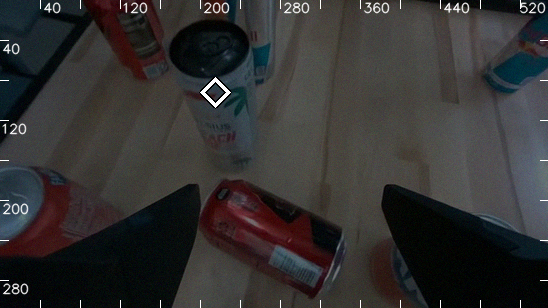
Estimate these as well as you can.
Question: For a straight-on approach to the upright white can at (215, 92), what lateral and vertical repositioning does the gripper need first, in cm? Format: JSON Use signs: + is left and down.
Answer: {"left_cm": 5.0, "down_cm": -2.7}

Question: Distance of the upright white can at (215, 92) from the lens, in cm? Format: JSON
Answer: {"result_cm": 18.8}

